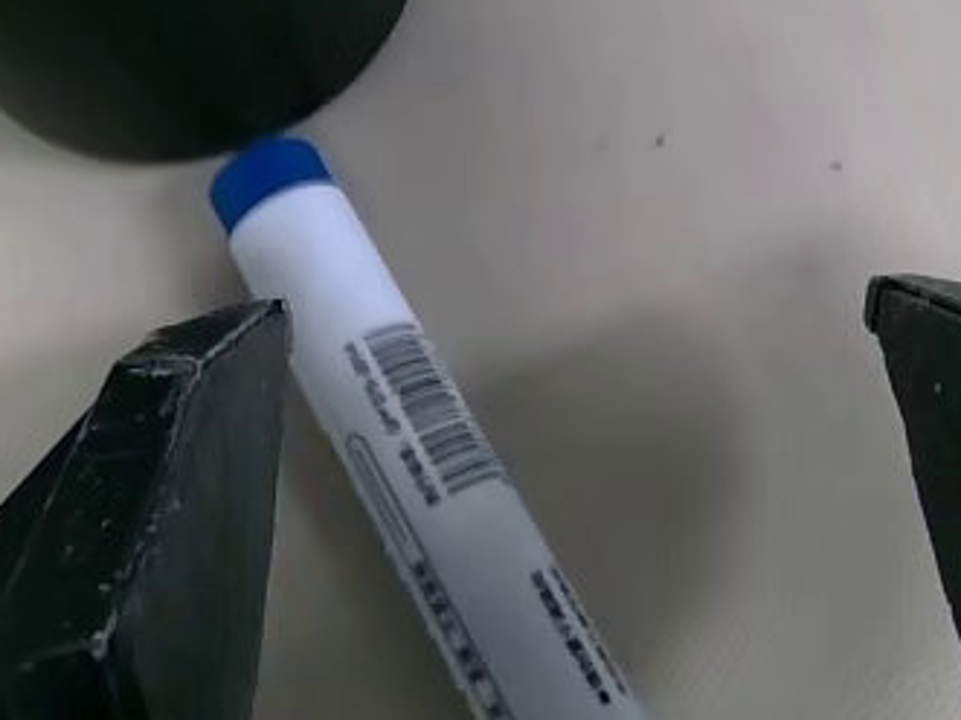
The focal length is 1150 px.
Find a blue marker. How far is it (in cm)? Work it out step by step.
Location: (442, 500)
Edge pixels: (399, 575), (525, 503)
Size in pixels = sqrt((525 - 399)^2 + (575 - 503)^2) = 145 px
True size: about 1.3 cm
Depth = focal length * true size / size in pixels = 1150 * 1.3 / 145 = 10.3 cm
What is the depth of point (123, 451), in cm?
7.1
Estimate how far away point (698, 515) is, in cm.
11.3
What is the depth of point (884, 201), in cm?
12.6
